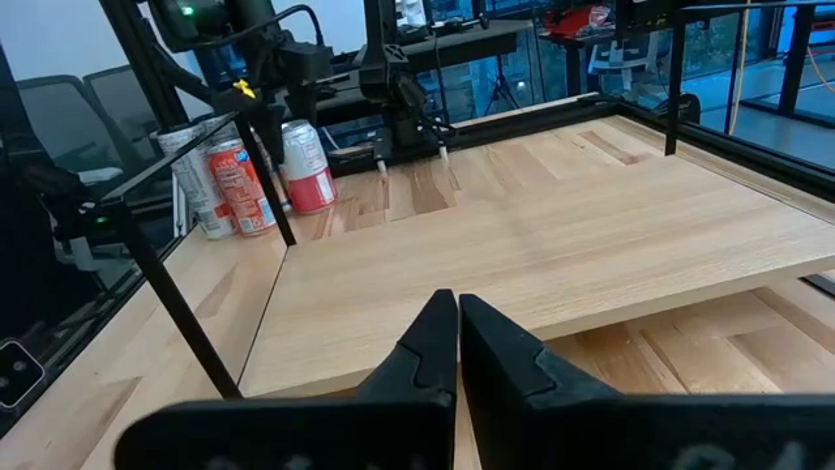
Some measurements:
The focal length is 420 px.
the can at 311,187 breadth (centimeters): 6
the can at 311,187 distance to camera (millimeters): 604
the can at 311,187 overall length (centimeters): 13
